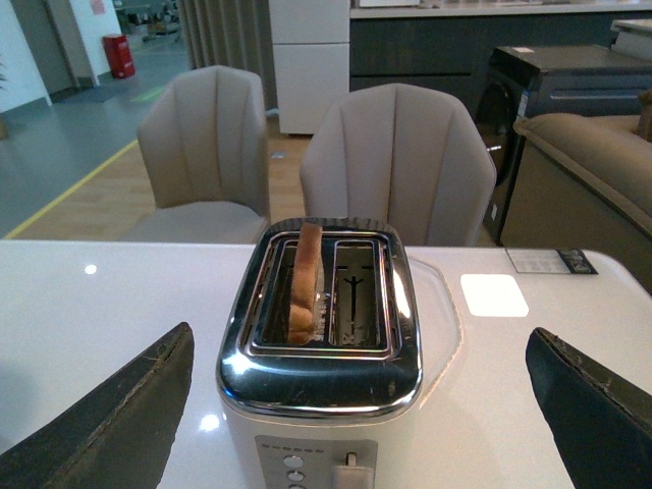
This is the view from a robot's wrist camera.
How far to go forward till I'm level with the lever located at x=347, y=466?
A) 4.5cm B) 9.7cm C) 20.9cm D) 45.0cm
B) 9.7cm
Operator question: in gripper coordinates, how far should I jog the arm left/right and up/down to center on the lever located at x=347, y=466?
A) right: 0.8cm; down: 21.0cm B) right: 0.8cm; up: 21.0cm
A) right: 0.8cm; down: 21.0cm
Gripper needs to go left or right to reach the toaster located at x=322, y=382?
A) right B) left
B) left
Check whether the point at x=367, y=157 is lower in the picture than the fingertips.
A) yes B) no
B) no
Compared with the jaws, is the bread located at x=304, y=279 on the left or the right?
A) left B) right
A) left
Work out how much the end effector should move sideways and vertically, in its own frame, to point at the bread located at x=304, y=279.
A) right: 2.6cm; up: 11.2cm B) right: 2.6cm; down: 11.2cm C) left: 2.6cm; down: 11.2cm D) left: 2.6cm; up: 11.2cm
C) left: 2.6cm; down: 11.2cm
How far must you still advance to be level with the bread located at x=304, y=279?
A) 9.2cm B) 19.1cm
B) 19.1cm
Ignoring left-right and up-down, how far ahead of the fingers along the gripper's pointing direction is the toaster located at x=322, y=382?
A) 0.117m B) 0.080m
A) 0.117m
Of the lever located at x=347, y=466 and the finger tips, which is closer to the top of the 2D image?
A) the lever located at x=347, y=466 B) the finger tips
B) the finger tips
